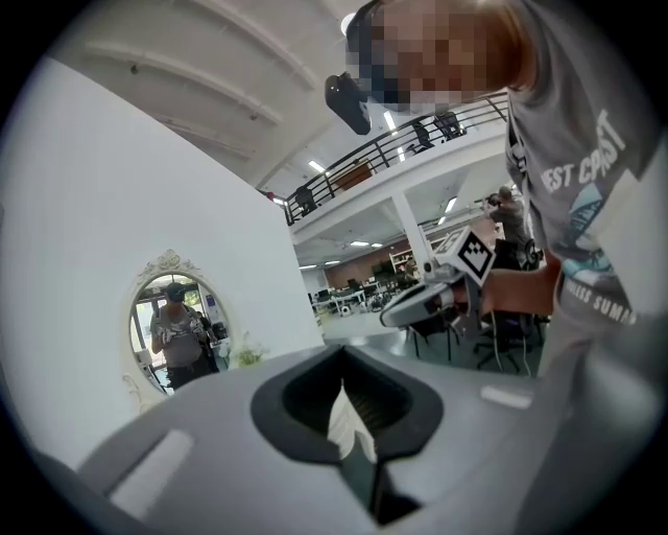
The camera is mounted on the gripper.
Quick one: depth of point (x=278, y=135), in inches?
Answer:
141.2 in.
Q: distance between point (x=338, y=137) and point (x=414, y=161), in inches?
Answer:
109.3 in.
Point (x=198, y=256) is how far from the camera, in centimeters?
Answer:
63.4 cm.
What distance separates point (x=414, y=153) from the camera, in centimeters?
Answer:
254.6 cm.
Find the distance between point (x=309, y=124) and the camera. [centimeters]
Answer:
332.5 cm.
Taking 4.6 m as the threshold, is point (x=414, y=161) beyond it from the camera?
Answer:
No.
